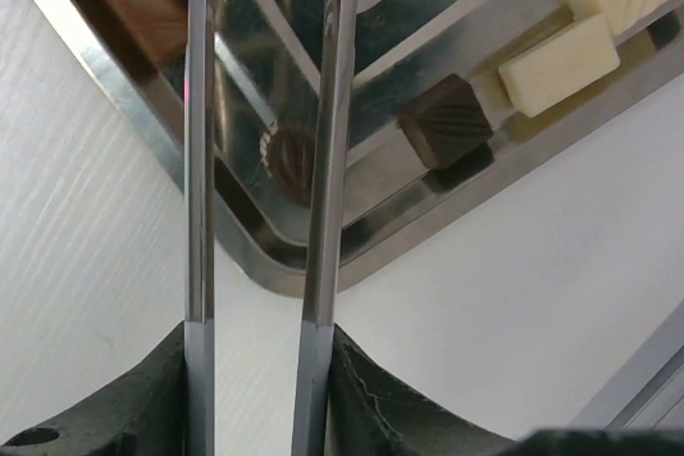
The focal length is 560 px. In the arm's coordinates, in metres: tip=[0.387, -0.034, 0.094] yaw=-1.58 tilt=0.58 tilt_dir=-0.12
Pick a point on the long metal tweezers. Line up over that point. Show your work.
Long metal tweezers: at (317, 285)
Spot straight below the gripper: (246, 251)
Error right in the image ≈ 0.012 m
Error up in the image ≈ 0.022 m (measured in the arm's xy plane; from this camera angle, the point appears below the landing spot)
Image right, in the arm's axes = (cos(yaw), sin(yaw)) = (cos(-1.58), sin(-1.58)) = (-0.009, -1.000)
Image up, in the arm's axes = (-sin(yaw), cos(yaw)) = (1.000, -0.009)
Move = error right × image right + error up × image up = 0.012 × (-0.009, -1.000) + 0.022 × (1.000, -0.009) = (0.022, -0.012) m
Target = tip + move = (0.387, -0.034) + (0.022, -0.012) = (0.409, -0.046) m
Distance to move = √(0.022² + (-0.012)²) = 0.025 m
Lined up before the move (within 0.02 m)? 0.025 ≥ 0.02, so no
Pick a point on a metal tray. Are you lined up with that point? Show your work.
Metal tray: at (452, 13)
Spot straight below the gripper: (246, 251)
Error right in the image ≈ 0.077 m
Error up in the image ≈ 0.089 m
Image right, in the arm's axes = (cos(yaw), sin(yaw)) = (cos(-1.58), sin(-1.58)) = (-0.009, -1.000)
Image up, in the arm's axes = (-sin(yaw), cos(yaw)) = (1.000, -0.009)
Move = error right × image right + error up × image up = 0.077 × (-0.009, -1.000) + 0.089 × (1.000, -0.009) = (0.088, -0.078) m
Target = tip + move = (0.387, -0.034) + (0.088, -0.078) = (0.475, -0.112) m
Distance to move = √(0.088² + (-0.078)²) = 0.118 m
Lined up (within 0.02 m)? 0.118 ≥ 0.02, so no
